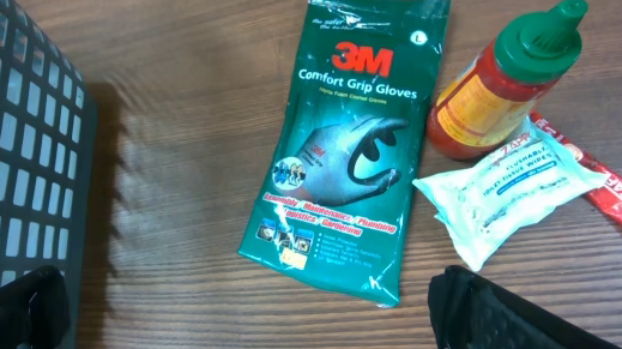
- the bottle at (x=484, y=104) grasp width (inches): 1.8
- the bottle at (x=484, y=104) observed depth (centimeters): 26.4
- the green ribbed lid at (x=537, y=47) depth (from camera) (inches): 8.6
